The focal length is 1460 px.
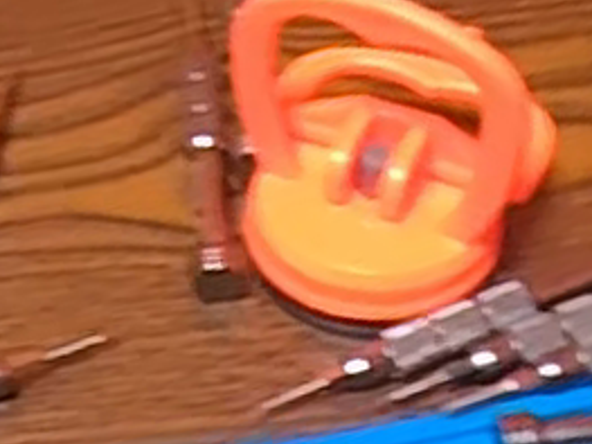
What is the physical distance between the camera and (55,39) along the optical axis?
37.7cm

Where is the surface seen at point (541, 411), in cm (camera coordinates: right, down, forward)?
(4.8, 3.7, 28.7)

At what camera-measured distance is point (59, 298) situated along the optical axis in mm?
318

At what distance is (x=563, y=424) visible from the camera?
28.3 cm

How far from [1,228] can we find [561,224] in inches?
5.02

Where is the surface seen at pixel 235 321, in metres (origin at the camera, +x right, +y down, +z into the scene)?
(-0.013, 0.021, 0.311)

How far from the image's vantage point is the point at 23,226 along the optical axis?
0.331 metres

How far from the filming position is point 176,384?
30.0 centimetres

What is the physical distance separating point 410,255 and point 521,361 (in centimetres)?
3.2

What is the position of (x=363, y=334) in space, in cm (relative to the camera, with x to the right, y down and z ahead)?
(1.4, 2.4, 30.8)

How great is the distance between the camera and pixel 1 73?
36.6 cm

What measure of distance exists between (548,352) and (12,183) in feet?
0.427

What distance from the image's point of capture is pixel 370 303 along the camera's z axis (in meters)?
0.305

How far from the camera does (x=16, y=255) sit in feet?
1.069

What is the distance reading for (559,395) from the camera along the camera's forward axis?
0.289m
